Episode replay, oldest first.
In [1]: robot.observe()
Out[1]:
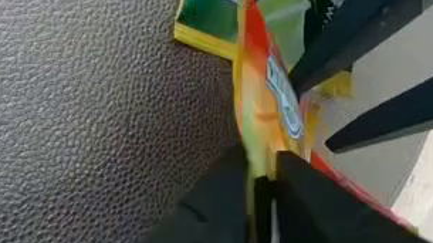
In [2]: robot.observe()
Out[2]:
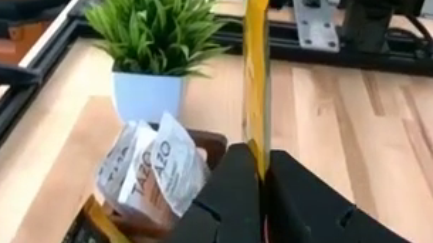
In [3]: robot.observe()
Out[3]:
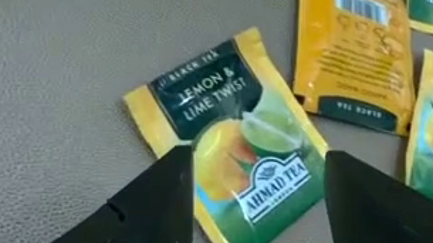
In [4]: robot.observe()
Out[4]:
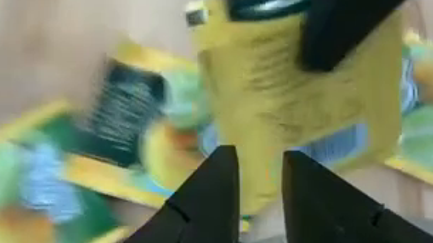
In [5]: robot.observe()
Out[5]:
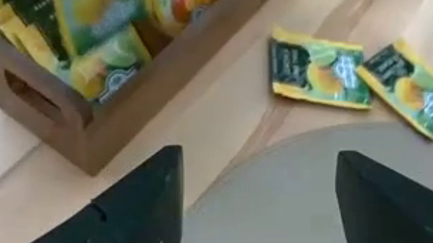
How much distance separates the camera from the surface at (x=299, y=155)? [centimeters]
Its depth is about 30.2 cm.
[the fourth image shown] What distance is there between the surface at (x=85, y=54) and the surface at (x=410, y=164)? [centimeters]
It comes to 15.0 cm.
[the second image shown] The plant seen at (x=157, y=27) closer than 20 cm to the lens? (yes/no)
no
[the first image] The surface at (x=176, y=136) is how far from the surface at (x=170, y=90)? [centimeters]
Roughly 1.3 cm in a straight line.
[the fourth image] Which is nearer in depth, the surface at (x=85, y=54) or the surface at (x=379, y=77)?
The surface at (x=379, y=77) is nearer the lens.
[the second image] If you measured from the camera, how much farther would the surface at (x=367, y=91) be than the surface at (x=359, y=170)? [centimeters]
10.4 cm farther.
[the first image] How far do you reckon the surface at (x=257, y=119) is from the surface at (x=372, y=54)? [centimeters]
That's roughly 9.6 cm.
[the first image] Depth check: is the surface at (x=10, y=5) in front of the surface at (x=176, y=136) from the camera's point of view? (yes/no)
yes
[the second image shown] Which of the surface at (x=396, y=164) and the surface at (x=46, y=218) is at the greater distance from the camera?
The surface at (x=396, y=164) is deeper.
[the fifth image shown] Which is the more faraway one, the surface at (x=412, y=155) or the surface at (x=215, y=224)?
I think the surface at (x=412, y=155).
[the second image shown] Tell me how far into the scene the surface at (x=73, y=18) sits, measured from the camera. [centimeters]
58.0 cm from the camera.
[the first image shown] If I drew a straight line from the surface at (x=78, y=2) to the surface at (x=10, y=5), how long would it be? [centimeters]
Around 1.6 cm, point to point.
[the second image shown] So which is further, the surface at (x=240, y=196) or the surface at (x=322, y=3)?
That's the surface at (x=322, y=3).
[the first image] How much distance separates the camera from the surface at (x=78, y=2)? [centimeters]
The depth is 11.0 cm.
